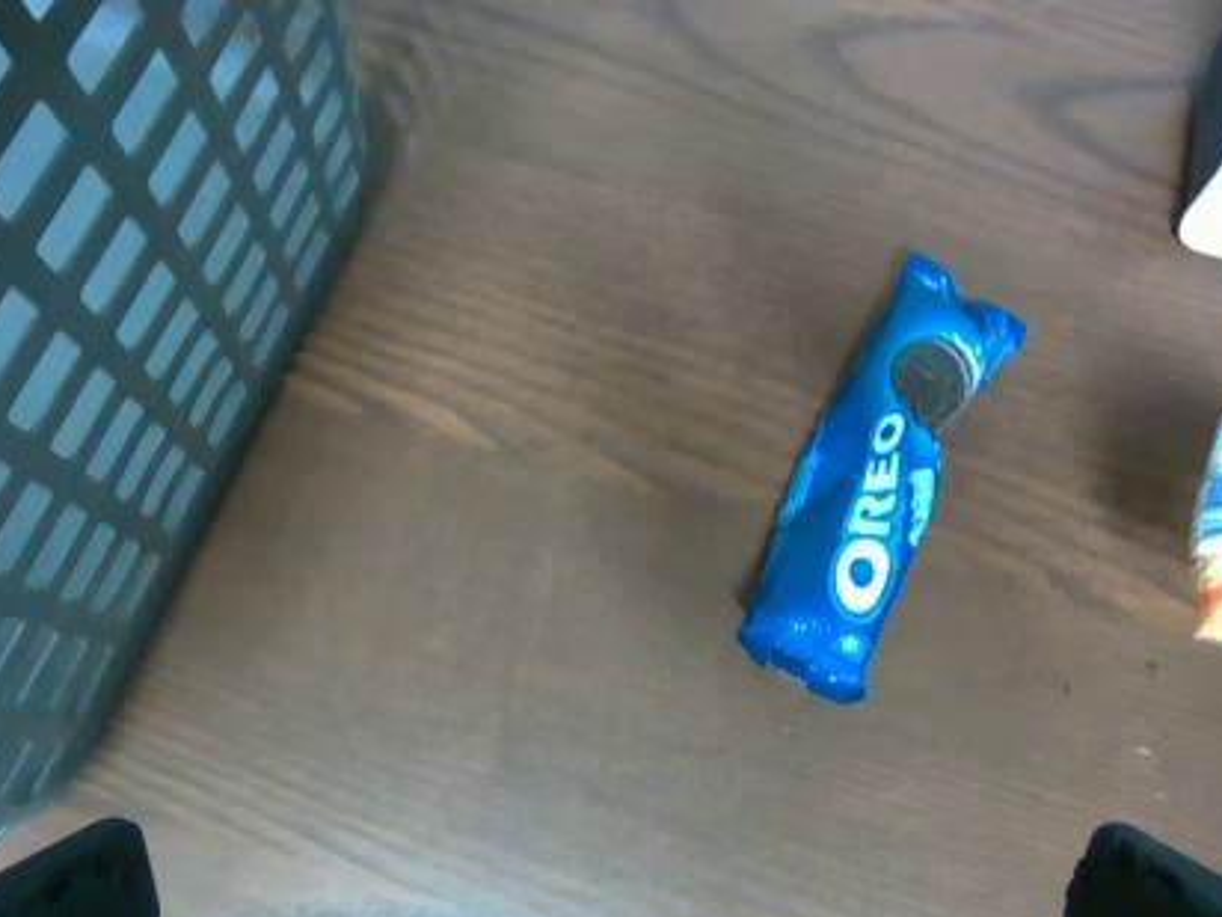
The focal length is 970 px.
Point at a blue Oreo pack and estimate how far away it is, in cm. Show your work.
Position in the image: (852, 517)
Edge pixels: (806, 446), (933, 503)
Apparent size = √((933 - 806)² + (503 - 446)²) = 139 px
Actual size ≈ 5.9 cm
Distance from the camera = focal length × actual size / apparent size = 970 × 5.9 / 139 = 41.2 cm
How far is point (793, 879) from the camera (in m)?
0.38
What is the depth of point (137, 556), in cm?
34.8
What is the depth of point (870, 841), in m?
0.38
